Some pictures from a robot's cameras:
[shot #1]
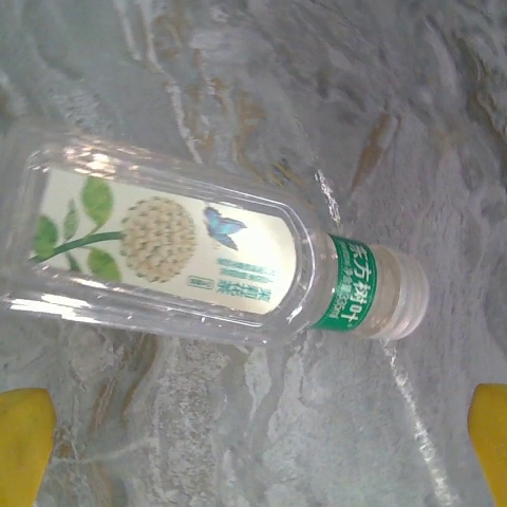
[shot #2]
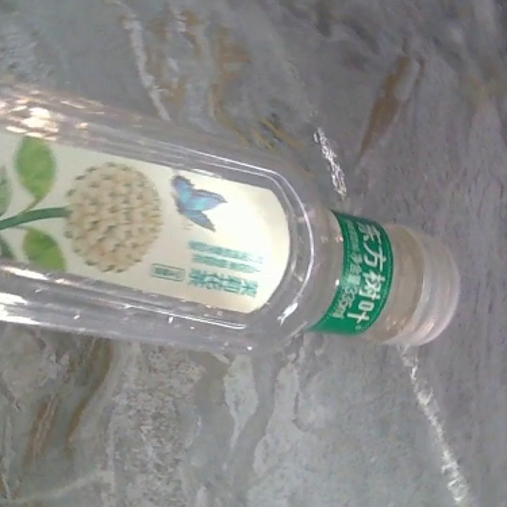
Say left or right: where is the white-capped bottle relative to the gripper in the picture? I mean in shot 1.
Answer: left
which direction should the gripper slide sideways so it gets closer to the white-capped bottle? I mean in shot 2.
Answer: left
